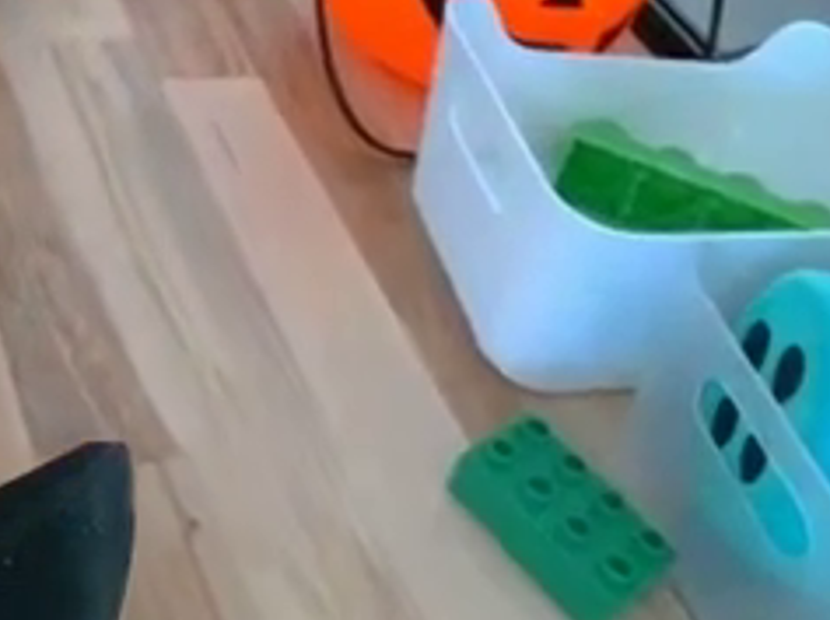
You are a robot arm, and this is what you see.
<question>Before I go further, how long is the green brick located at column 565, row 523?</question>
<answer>64 mm.</answer>
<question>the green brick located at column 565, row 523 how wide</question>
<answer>36 mm.</answer>
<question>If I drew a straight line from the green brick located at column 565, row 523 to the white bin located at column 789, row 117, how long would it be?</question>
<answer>248 mm.</answer>
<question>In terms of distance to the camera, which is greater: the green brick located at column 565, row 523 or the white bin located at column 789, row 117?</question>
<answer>The white bin.</answer>
